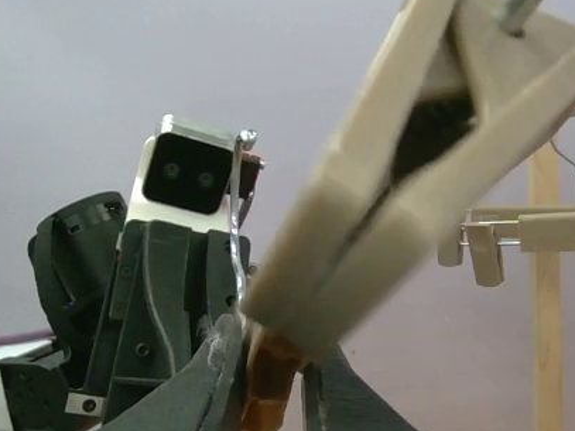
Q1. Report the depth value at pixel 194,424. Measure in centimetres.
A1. 8.1 centimeters

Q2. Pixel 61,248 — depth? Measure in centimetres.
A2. 36.3 centimeters

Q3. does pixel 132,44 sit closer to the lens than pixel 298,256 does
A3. no

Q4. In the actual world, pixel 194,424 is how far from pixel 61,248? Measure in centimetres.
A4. 30.7 centimeters

